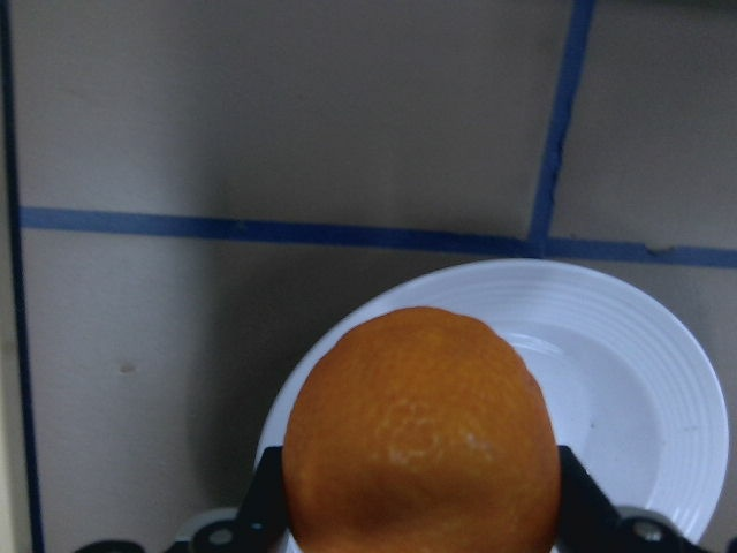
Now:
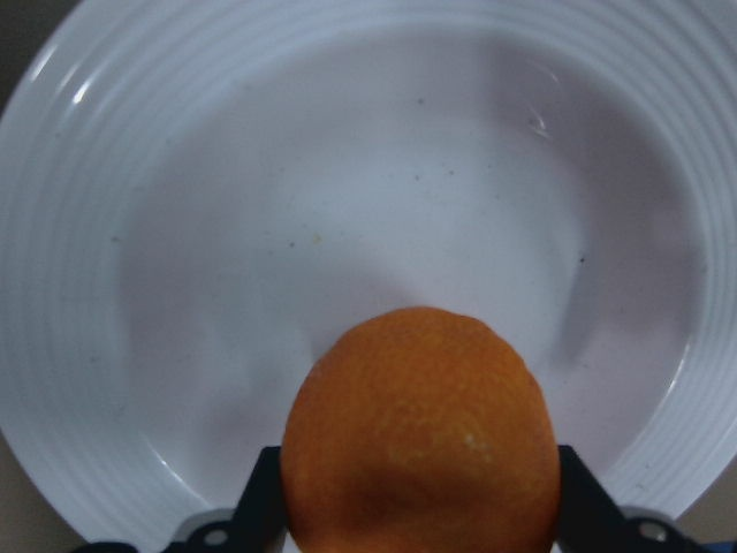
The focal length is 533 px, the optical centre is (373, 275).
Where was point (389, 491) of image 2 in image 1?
moved
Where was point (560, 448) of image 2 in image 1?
on the gripper
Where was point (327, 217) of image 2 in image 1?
hidden
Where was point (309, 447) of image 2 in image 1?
moved
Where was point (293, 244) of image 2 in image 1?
hidden
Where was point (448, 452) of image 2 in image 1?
moved
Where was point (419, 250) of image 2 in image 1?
hidden
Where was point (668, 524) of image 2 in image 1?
on the gripper
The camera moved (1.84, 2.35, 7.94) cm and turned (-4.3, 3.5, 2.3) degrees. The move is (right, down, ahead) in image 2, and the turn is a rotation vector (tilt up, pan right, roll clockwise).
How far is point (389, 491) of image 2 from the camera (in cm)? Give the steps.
Match in image 1: it moved, so can't triangulate
Depth by eye: about 12.5 cm
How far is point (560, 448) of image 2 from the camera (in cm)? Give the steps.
Match in image 1: it moves with the camera, so can't triangulate
Depth by eye: about 14.7 cm
